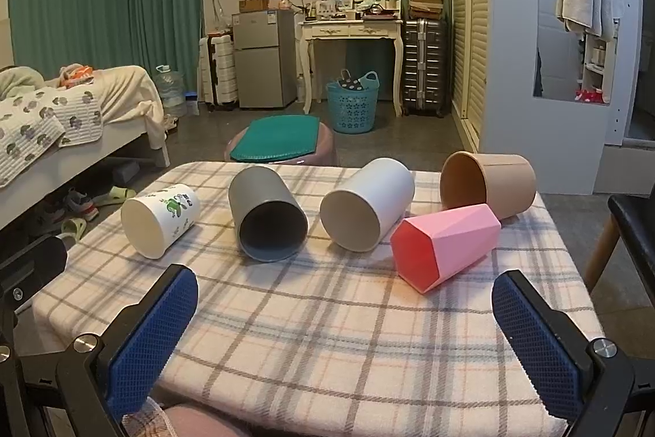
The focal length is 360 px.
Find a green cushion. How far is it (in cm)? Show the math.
Pixel: (281, 136)
Edge pixels: (241, 138), (317, 138)
Span in the image = 317 - 241 = 76 px
Physical span ~ 18.4 cm
Depth = focal length * physical span / span in the image = 360 * 18.4 / 76 = 87.2 cm
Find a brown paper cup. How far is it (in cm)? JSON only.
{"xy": [501, 181], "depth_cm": 35.1}
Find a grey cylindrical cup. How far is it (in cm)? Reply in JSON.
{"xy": [271, 225], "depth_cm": 38.8}
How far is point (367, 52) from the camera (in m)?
2.711
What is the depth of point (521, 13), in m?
1.177
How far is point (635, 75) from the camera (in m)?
1.164
